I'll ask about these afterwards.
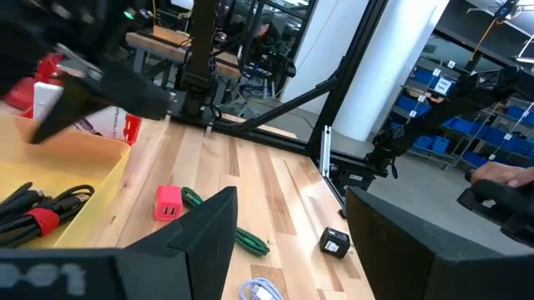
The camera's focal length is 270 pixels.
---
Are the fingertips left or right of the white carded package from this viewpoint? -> Right.
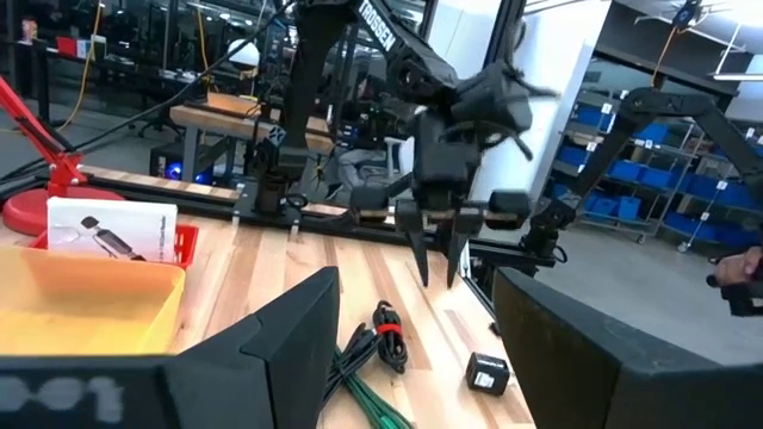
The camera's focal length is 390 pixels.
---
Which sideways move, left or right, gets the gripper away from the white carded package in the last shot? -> Right.
